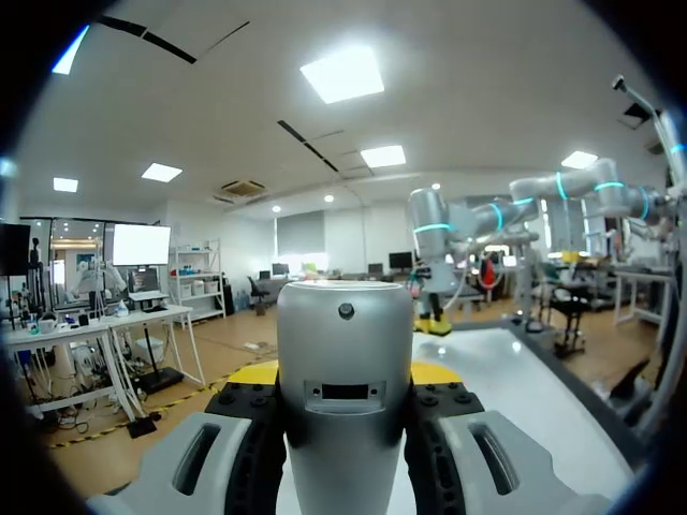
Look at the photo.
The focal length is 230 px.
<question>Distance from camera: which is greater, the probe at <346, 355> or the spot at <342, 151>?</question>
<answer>the spot at <342, 151></answer>
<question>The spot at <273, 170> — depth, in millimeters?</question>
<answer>3347mm</answer>
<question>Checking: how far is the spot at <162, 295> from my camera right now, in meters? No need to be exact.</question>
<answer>1.50m</answer>
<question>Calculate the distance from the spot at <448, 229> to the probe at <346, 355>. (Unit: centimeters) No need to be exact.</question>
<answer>58cm</answer>
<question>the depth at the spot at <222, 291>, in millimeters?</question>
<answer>4434mm</answer>
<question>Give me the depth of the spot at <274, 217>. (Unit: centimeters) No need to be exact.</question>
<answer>578cm</answer>
